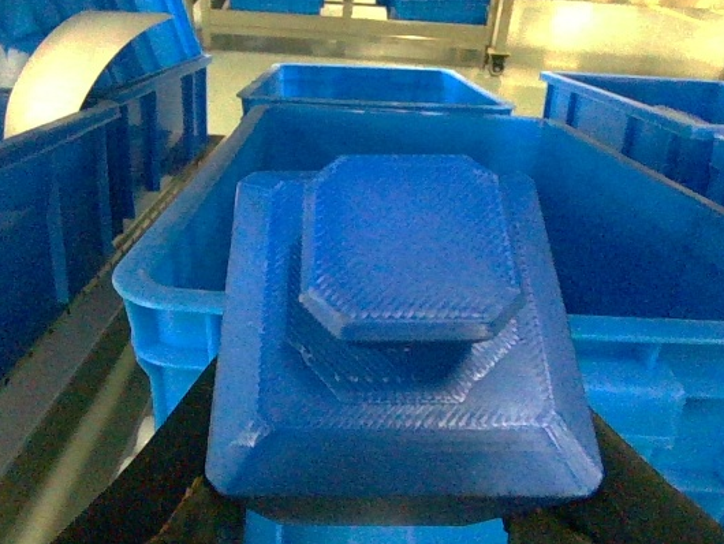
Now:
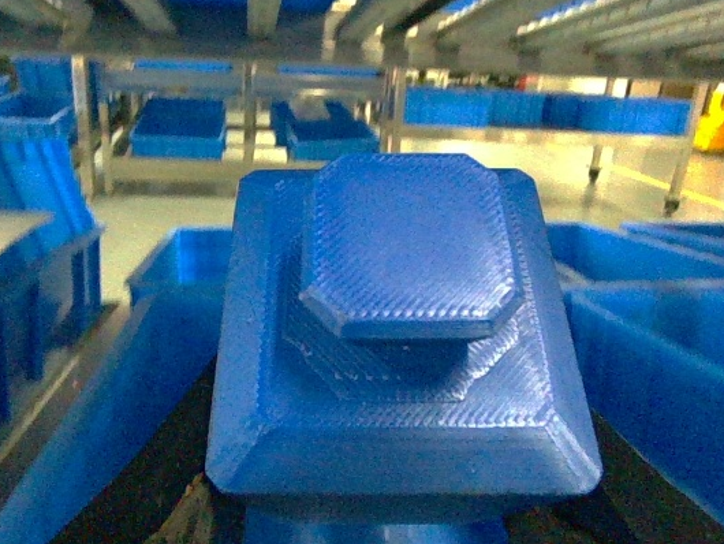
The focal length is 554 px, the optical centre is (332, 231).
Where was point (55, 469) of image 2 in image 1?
[197, 200]
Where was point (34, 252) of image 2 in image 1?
[152, 64]
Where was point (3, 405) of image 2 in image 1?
[129, 200]
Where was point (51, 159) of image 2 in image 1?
out of view
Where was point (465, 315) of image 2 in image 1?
on the gripper
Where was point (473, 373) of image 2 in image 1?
moved
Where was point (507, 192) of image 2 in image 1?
on the gripper
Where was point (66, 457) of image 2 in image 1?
[205, 194]
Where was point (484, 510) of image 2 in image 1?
on the gripper
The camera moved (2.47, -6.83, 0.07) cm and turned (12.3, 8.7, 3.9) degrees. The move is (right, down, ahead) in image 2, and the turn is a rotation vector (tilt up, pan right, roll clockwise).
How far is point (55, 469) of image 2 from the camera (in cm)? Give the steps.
Match in image 1: (197, 200)
Lens distortion: small
With the camera's turn undone = (197, 200) rotated by (-12.3, -8.7, -3.9) degrees = (103, 334)
Shift in y = 334 - 469 = -135 px
Pixels from centre = 334 - 231 = 103 px
Depth = (focal length * move down - pixels from centre * move ahead) / shift = (554 * (-6.83) - 103 * 0.07) / (-135) = (-3783.82 - 7.21) / (-135) = -3791.03 / (-135) = 28.1 cm
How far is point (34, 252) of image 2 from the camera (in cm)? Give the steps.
Match in image 1: (152, 64)
Lens distortion: small
With the camera's turn undone = (152, 64) rotated by (-12.3, -8.7, -3.9) degrees = (55, 197)
Shift in y = 197 - 252 = -55 px
Pixels from centre = 197 - 231 = -34 px
Depth = (focal length * move down - pixels from centre * move ahead) / shift = (554 * (-6.83) - (-34) * 0.07) / (-55) = (-3783.82 - (-2.38)) / (-55) = -3781.44 / (-55) = 68.8 cm
